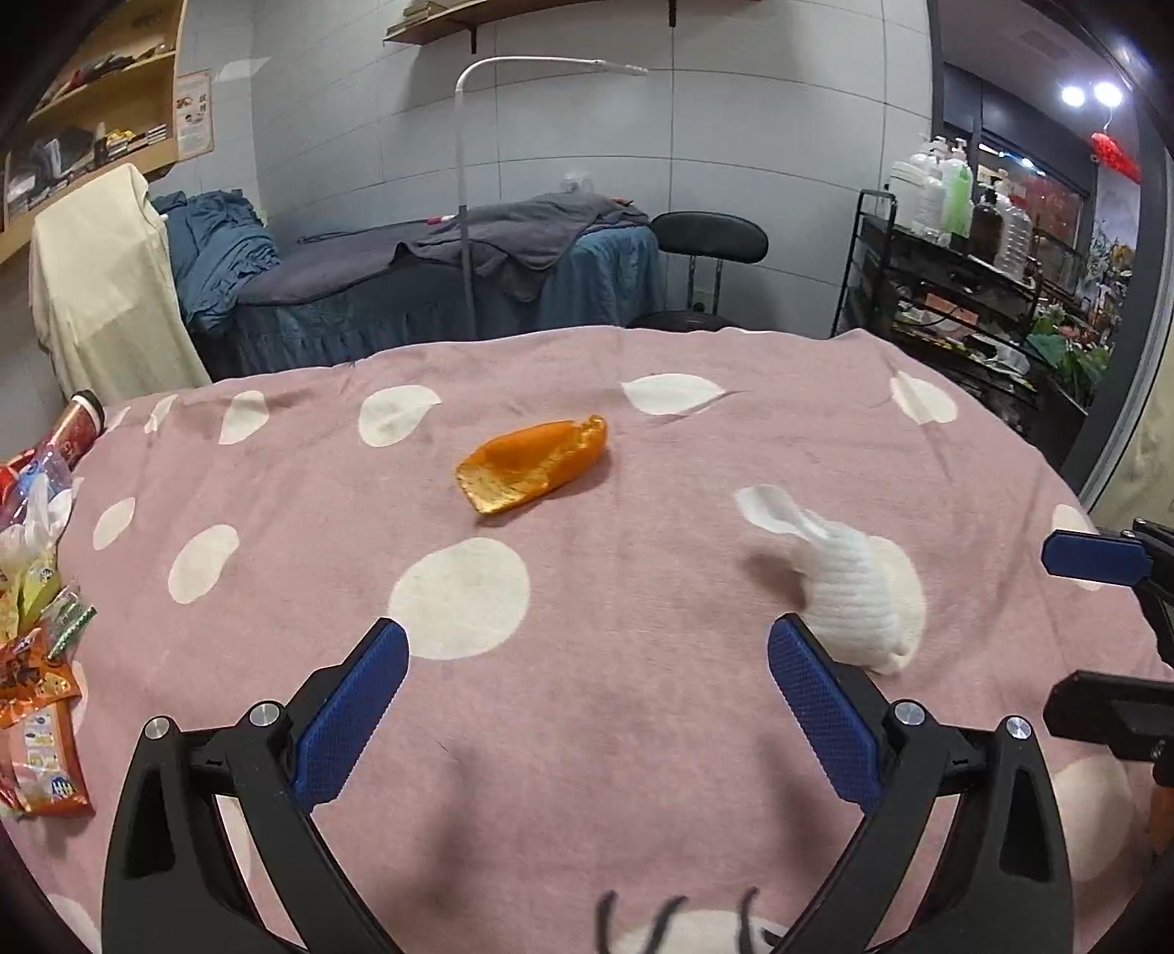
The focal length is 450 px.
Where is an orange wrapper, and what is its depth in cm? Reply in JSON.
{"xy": [533, 470], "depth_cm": 22.9}
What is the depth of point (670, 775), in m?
0.13
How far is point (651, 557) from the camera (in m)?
0.20
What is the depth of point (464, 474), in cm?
21.6
